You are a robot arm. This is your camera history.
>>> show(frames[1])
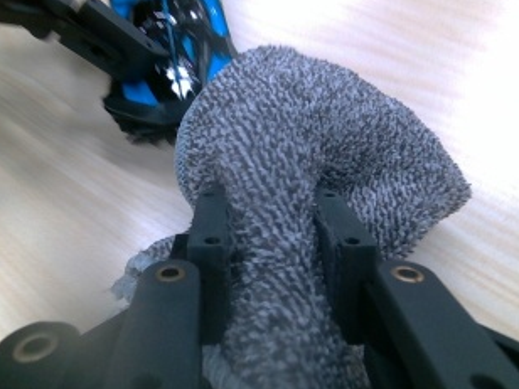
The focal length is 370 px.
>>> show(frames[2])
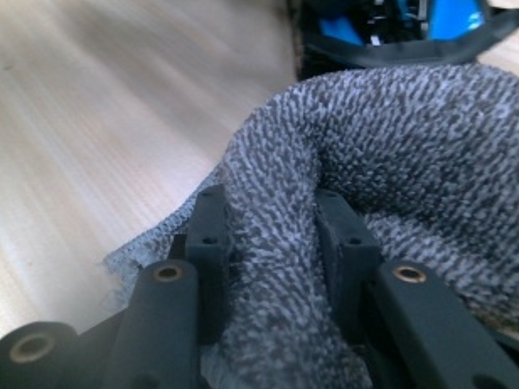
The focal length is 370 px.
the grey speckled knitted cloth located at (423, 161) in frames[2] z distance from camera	9.0 cm
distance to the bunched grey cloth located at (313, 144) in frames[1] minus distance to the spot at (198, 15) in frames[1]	-8.0 cm
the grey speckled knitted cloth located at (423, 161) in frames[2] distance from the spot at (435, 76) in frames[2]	2.0 cm
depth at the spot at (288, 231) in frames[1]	8.6 cm
